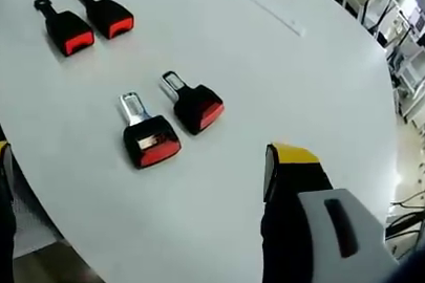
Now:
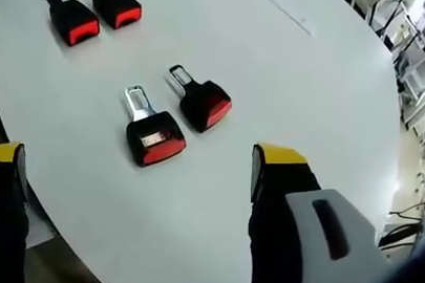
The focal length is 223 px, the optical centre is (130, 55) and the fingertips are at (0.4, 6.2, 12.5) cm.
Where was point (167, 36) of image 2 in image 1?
[159, 43]
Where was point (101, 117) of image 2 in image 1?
[98, 124]
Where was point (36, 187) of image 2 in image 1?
[38, 193]
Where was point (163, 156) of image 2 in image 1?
[159, 158]
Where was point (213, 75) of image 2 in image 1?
[205, 80]
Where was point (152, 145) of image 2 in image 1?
[148, 147]
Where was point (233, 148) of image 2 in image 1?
[228, 148]
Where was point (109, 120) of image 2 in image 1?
[106, 126]
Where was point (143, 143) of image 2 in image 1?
[139, 146]
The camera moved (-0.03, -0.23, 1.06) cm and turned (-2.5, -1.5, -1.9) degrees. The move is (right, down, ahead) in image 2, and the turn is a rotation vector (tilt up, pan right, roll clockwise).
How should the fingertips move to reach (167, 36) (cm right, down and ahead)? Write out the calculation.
Match in image 1: (159, 43)
Lens distortion: small
With the camera's turn undone = (159, 43) rotated by (2.5, 1.5, 1.9) degrees = (166, 34)
Shift in y = 34 − 36 = -2 px, too small to triangulate
Estimated depth ≈ 33.5 cm
Right of the camera = (x − centre x) × depth / focal length = (167 − 130) × 33.5 / 223 = 5.6 cm
Down from the camera = (y − centre y) × depth / focal length = (36 − 55) × 33.5 / 223 = -2.9 cm
From the fingertips = (right, down, depth) − fingertips = (5.6, -2.9, 33.5) − (0.4, 6.2, 12.5) = (5.2, -9.1, 21.0) cm
Between the fingers? no
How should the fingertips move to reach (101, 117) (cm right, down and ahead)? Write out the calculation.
Match in image 1: (98, 124)
Lens distortion: small
With the camera's turn undone = (98, 124) rotated by (2.5, 1.5, 1.9) degrees = (102, 112)
Shift in y = 112 − 117 = -5 px, too small to triangulate
Estimated depth ≈ 23.5 cm
Right of the camera ≈ -3.2 cm
Down from the camera ≈ 6.8 cm
From the fingertips = (right, down, depth) − fingertips = (-3.2, 6.8, 23.5) − (0.4, 6.2, 12.5) = (-3.6, 0.6, 11.0) cm
Between the fingers? no
